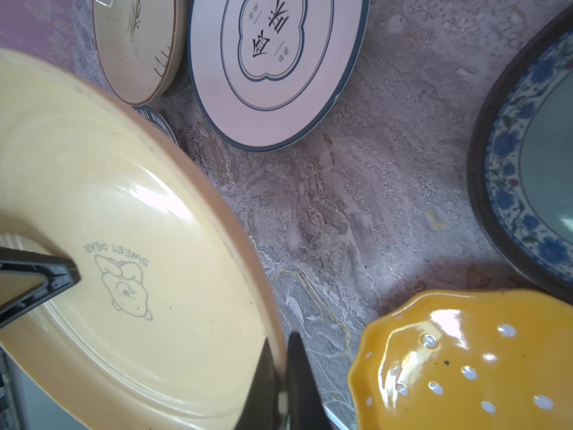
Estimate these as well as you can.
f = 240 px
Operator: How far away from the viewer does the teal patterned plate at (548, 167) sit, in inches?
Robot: 5.3 in.
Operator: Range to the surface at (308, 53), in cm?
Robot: 18.9 cm.
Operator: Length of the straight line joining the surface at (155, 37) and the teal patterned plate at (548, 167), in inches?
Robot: 14.8 in.
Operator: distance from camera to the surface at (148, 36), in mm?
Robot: 290 mm.
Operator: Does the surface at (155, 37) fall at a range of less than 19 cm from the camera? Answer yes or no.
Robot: No.
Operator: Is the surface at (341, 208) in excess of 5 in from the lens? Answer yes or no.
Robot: Yes.
